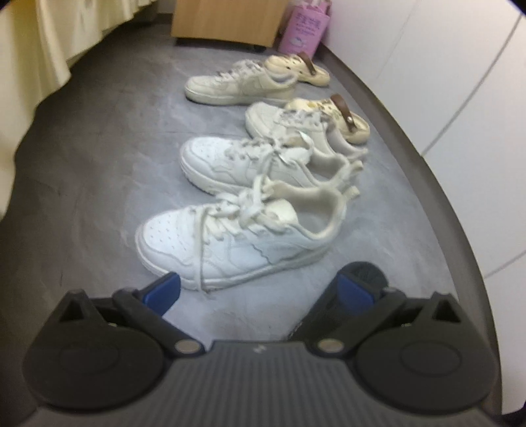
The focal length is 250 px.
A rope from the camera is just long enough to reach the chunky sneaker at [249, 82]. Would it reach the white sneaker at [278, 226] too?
yes
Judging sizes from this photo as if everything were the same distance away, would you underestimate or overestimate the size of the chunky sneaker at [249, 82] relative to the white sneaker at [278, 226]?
underestimate
